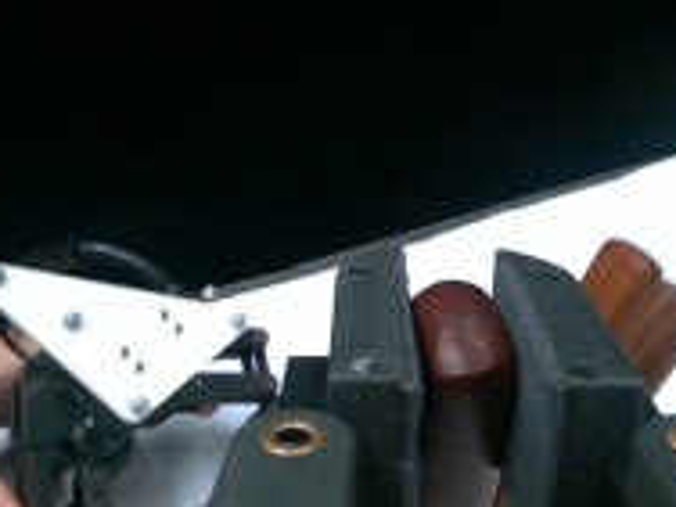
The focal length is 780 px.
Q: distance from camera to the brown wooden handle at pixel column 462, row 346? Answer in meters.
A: Estimated at 0.089 m.
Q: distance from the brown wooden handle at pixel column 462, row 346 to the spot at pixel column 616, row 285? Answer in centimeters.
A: I get 10.6 cm.
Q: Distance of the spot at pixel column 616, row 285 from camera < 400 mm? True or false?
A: true
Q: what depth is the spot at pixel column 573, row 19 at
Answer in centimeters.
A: Maybe 112.2 cm.
